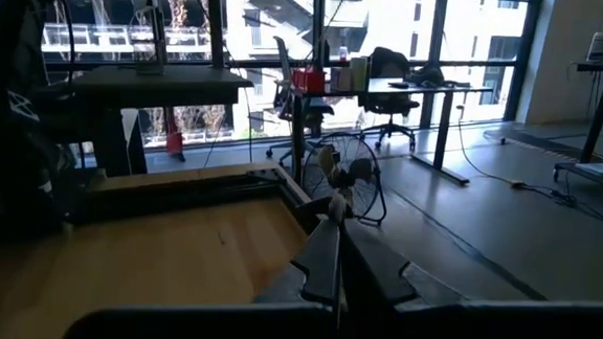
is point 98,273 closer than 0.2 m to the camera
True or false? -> False.
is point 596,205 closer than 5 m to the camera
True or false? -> True.
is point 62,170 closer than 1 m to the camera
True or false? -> True.
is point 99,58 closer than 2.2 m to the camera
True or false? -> False.
